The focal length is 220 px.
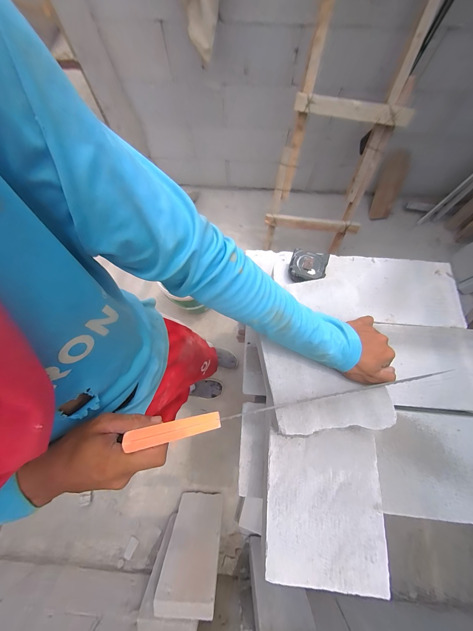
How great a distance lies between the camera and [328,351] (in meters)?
0.346

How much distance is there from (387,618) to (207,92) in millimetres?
2346

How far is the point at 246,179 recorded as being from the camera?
1.556 meters

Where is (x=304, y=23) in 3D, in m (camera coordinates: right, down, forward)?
(0.269, -1.157, 0.887)

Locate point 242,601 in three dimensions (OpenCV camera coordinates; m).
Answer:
(0.022, 1.100, 0.861)

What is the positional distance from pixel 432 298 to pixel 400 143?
132.0 centimetres

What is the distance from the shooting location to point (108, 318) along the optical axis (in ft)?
0.828

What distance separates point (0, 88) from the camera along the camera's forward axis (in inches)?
4.23

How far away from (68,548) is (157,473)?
462 millimetres

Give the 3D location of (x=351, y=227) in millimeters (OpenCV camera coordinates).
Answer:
(635, -483, 1230)

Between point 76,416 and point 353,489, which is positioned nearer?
point 76,416

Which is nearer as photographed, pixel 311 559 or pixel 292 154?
pixel 311 559

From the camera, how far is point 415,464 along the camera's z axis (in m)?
0.470

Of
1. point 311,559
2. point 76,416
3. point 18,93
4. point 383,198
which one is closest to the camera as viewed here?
point 18,93

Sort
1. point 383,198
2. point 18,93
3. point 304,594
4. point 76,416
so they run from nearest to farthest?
point 18,93, point 76,416, point 304,594, point 383,198

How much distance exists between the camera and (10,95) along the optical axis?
0.364ft

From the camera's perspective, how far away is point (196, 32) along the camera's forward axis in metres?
0.849

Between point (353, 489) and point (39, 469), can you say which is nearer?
point (39, 469)

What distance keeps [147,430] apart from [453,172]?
2022 millimetres

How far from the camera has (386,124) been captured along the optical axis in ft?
2.956

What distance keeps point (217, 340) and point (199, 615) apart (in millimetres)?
1022

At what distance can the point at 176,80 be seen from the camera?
1048mm

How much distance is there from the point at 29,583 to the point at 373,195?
2.598 metres
